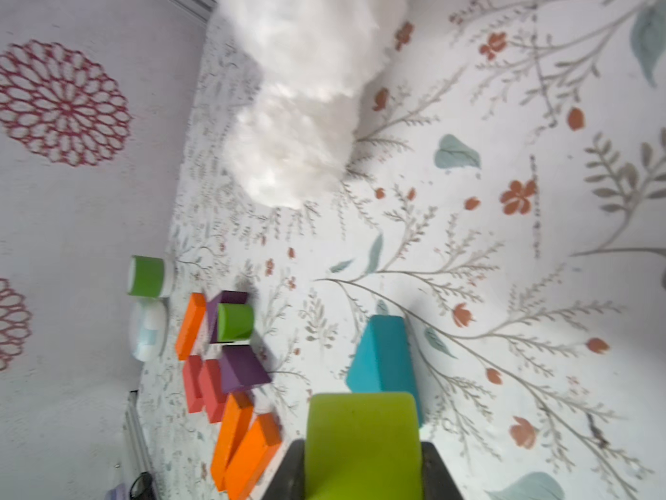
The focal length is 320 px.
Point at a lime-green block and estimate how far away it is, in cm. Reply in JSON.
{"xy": [362, 459], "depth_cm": 8.1}
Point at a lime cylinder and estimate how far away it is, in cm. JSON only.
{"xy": [234, 315], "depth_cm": 32.2}
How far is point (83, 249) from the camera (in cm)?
58.3
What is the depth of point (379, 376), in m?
0.17
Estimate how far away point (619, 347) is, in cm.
12.2
